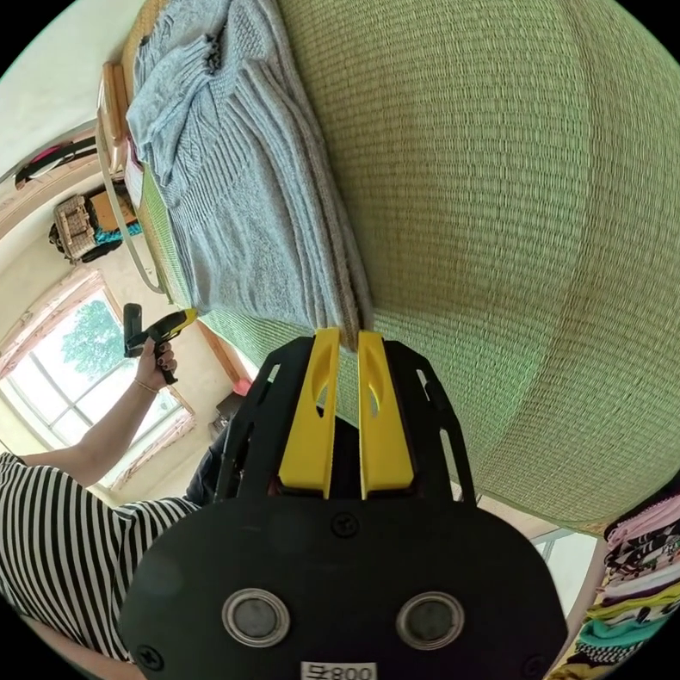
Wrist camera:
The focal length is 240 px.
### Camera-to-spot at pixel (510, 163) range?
Around 92 mm.

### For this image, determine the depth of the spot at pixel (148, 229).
Around 743 mm.

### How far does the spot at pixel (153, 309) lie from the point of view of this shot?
Around 2717 mm.

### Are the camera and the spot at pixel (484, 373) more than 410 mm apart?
No.

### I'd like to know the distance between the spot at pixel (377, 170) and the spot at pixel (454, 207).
Around 63 mm.

